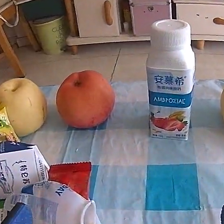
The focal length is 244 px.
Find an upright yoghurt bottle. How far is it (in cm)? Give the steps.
Location: (169, 82)
Edge pixels: (146, 77), (194, 80)
Span in pixels = sqrt((194 - 146)^2 + (80 - 77)^2) = 48 px
Physical span: about 4.8 cm
Depth = focal length * physical span / span in pixels = 244 * 4.8 / 48 = 24.4 cm
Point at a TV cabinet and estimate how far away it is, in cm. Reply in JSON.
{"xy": [206, 7], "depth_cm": 110.2}
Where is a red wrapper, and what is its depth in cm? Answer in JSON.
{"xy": [70, 175], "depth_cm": 27.1}
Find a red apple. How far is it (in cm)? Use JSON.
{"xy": [85, 99], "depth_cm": 28.9}
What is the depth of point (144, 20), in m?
1.185
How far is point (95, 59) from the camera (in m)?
1.371
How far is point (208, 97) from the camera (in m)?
0.339
